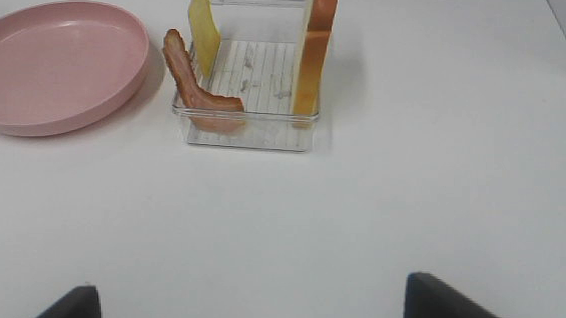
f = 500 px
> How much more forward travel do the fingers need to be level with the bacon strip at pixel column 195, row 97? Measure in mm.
358 millimetres
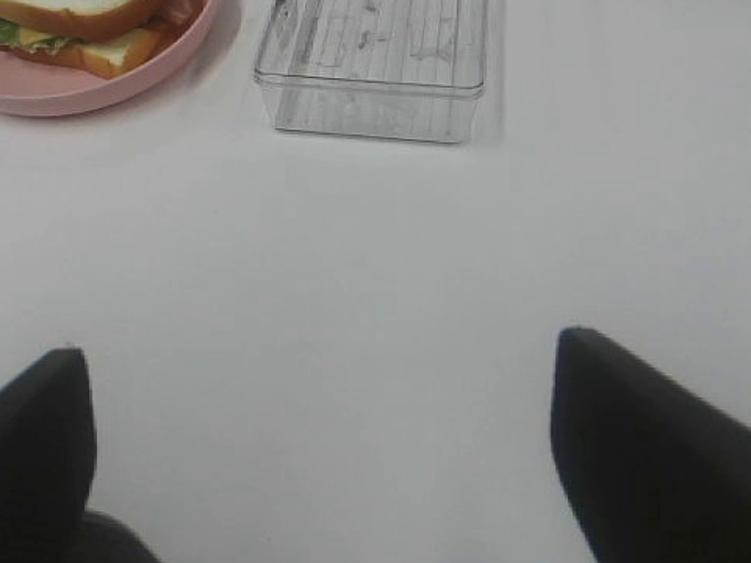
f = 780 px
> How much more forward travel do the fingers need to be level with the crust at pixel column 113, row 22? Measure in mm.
394 millimetres
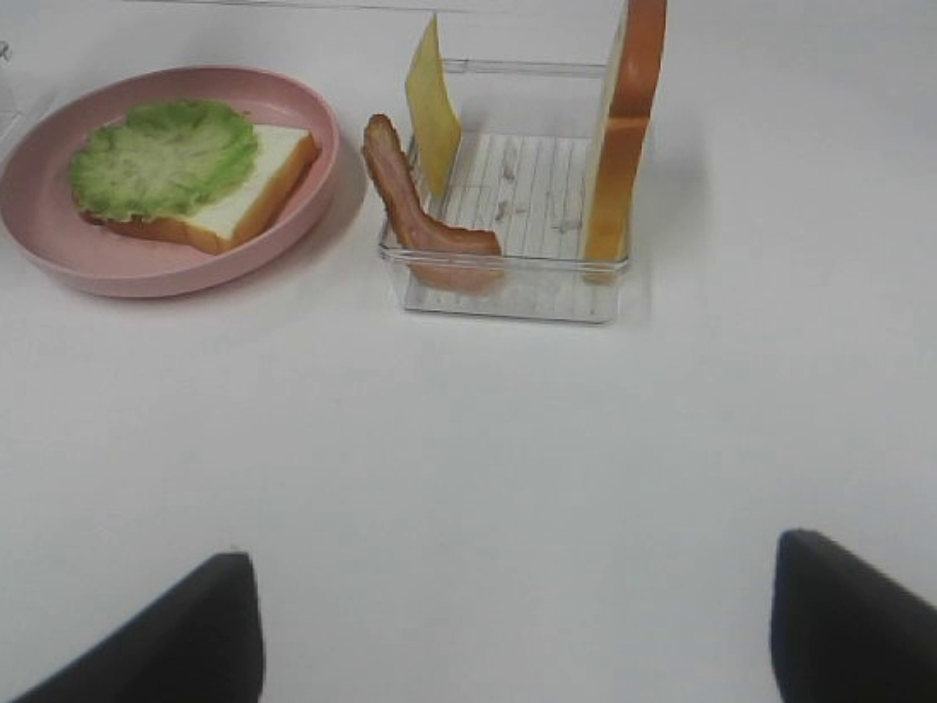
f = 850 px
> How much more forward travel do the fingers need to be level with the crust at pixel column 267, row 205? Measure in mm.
413 millimetres
